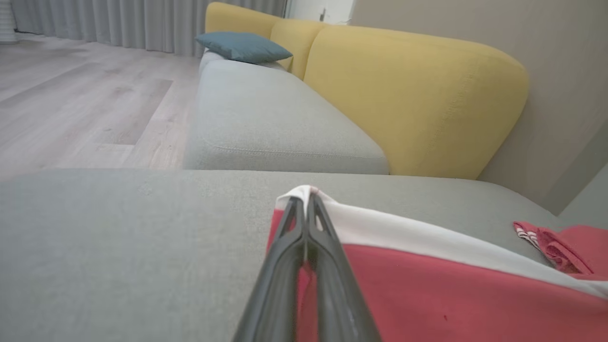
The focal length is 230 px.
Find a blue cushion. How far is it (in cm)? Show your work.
Position in the image: (242, 46)
Edge pixels: (195, 38), (292, 55)
Span in the image = √((292 − 195)² + (55 − 38)²) = 98 px
True span ≈ 64.6 cm
Distance = focal length × true span / span in the image = 230 × 64.6 / 98 = 151.6 cm
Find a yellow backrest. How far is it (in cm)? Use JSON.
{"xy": [413, 95], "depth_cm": 67.6}
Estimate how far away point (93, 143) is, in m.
0.969
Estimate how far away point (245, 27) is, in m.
2.320
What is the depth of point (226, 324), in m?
0.181
